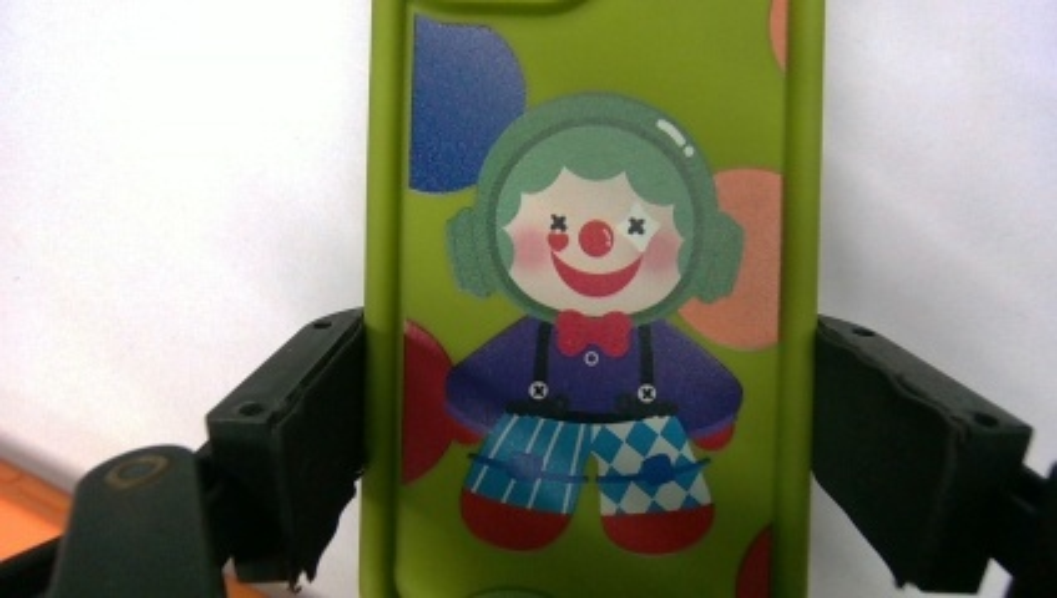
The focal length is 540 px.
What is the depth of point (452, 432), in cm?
7.2
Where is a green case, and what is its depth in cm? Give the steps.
Pixel: (592, 193)
Endpoints: (367, 295), (814, 301)
Size in pixels = √((814 - 367)² + (301 - 295)²) = 447 px
Real size ≈ 5.8 cm
Distance from the camera = focal length × real size / size in pixels = 540 × 5.8 / 447 = 7.0 cm
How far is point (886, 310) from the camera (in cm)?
9.5
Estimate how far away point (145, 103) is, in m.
0.109
